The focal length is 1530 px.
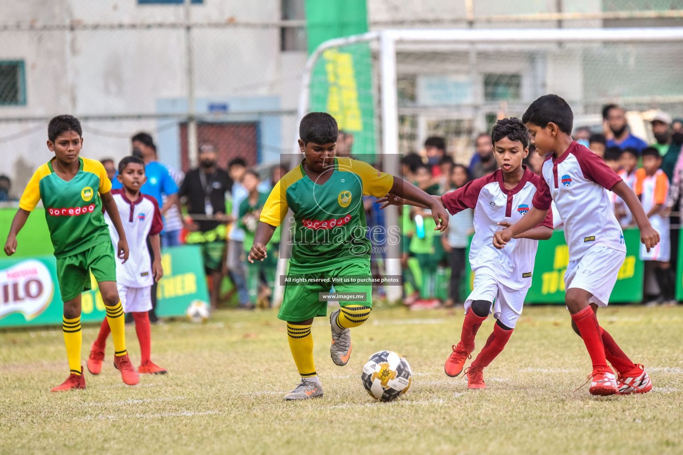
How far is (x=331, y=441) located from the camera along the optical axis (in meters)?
7.26

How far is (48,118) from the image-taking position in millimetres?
26250

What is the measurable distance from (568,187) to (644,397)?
1.39 m

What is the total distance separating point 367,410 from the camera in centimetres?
869

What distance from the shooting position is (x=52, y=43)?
3481 cm

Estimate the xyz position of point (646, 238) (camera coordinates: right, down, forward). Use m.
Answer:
(1.73, 0.06, 8.64)

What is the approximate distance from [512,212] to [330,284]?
59.2 inches

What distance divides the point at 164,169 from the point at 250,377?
6.88m

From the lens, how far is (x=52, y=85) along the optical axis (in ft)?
117

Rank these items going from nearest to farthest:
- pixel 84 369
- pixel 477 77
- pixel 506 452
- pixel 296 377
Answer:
pixel 506 452 → pixel 296 377 → pixel 84 369 → pixel 477 77

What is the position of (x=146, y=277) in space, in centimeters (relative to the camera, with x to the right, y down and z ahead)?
(-174, 45, 1364)

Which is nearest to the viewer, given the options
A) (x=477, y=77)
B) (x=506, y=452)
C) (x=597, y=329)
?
(x=506, y=452)

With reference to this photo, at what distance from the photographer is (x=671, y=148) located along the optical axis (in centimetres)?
2159

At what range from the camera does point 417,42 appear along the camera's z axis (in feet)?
77.0

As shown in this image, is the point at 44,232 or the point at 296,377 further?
the point at 44,232

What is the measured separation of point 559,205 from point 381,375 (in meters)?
1.55

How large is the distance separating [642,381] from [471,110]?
58.1 ft

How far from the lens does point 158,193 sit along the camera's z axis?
1820 centimetres

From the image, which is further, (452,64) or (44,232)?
(452,64)

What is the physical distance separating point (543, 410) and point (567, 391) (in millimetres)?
1195

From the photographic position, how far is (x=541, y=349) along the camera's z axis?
1372 centimetres

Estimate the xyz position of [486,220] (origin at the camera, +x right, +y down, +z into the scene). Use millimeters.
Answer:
(1022, -52, 10742)

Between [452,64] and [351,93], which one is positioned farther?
[452,64]
